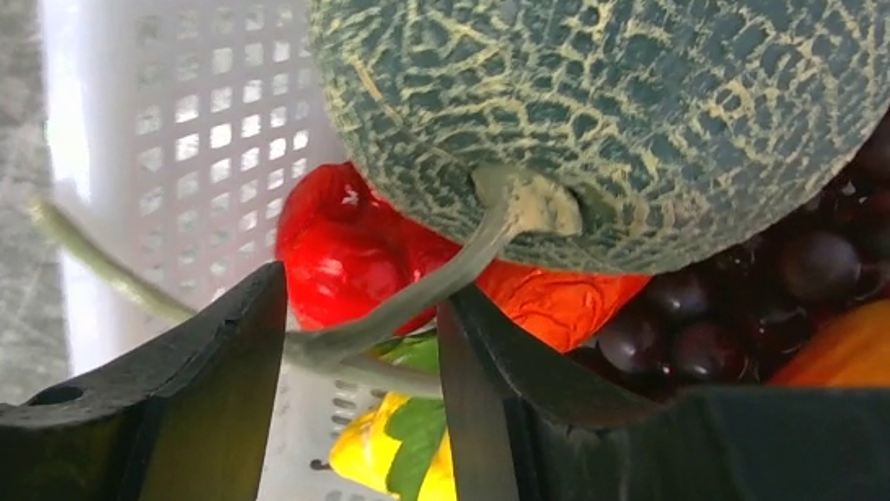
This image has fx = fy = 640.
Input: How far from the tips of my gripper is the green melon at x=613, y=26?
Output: 8.1 cm
